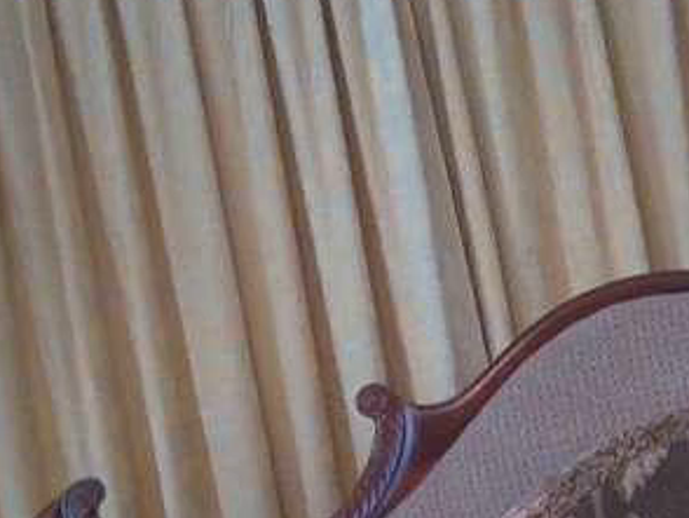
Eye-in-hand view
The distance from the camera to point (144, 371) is 2.20 meters.
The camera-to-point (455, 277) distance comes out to 2.13 meters.
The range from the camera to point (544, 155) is 2.21 meters.
